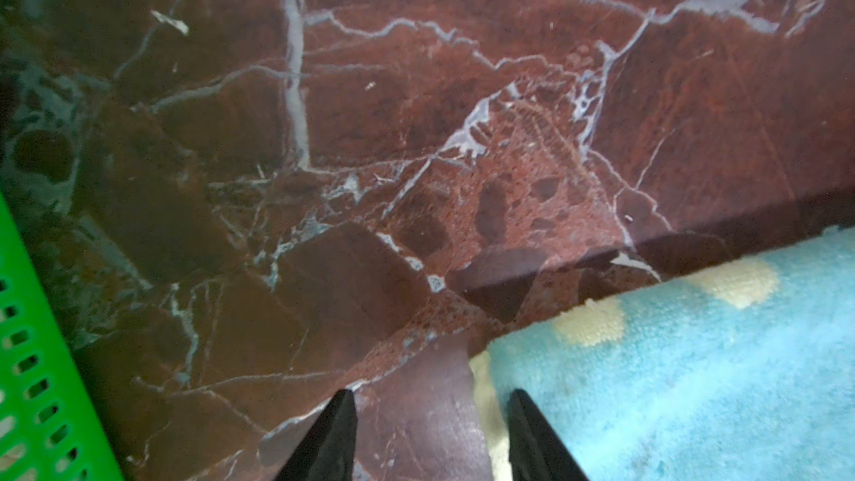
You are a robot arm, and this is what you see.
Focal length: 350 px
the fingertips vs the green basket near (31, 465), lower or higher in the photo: higher
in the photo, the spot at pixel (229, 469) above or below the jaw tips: below
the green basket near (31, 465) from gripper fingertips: 0.107 m
